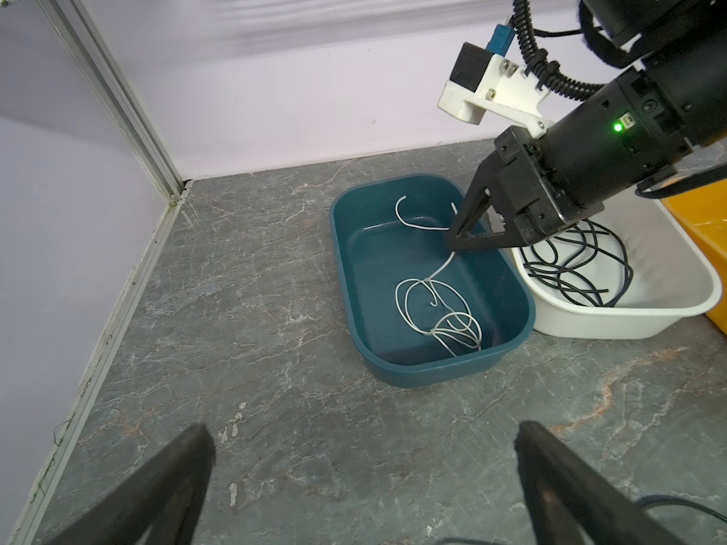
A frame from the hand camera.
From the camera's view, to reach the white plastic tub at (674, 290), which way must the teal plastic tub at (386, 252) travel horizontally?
Right.
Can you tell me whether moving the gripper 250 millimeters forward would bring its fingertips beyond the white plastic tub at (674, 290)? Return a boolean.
True
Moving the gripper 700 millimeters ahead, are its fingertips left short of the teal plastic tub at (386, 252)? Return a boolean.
False
